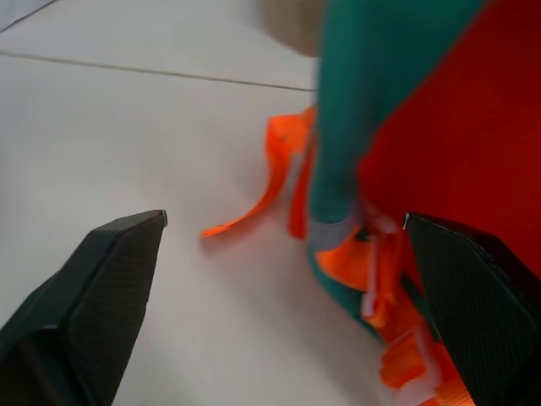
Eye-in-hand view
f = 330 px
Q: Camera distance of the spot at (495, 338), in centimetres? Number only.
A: 6.3
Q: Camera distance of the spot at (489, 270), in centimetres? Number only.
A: 6.5
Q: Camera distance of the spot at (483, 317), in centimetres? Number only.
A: 6.6
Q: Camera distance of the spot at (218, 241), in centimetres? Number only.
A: 22.2
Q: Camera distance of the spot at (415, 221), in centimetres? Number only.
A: 9.8
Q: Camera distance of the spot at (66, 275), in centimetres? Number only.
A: 6.3
